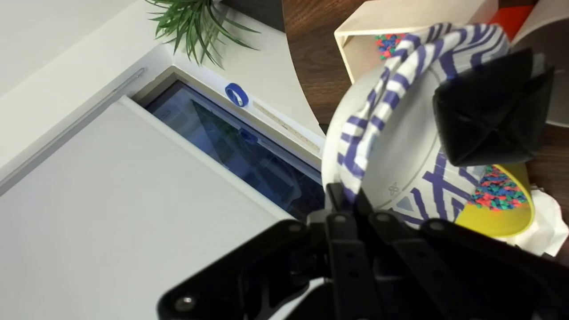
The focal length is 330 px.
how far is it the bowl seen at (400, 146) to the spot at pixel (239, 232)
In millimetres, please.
986 mm
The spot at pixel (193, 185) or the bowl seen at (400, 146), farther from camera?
The spot at pixel (193, 185)
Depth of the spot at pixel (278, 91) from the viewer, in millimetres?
1124 mm
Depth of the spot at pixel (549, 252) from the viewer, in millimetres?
416 mm
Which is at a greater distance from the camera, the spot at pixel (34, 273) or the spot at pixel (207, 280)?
The spot at pixel (34, 273)
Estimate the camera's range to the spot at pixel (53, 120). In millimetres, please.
1083 mm
